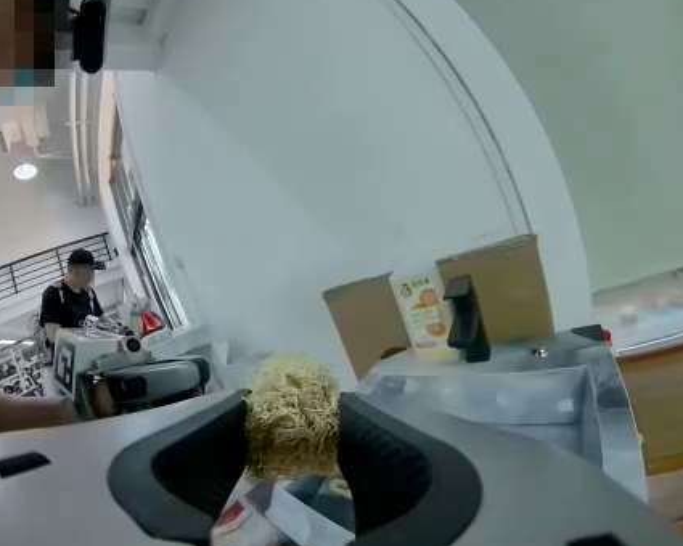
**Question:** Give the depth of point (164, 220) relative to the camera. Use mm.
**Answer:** 1603 millimeters.

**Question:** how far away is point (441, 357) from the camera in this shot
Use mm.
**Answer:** 499 millimeters.

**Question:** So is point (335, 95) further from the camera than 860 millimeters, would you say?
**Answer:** Nope.

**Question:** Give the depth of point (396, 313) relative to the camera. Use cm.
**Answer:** 65.7 centimeters.

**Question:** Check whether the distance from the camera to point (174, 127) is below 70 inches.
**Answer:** Yep.

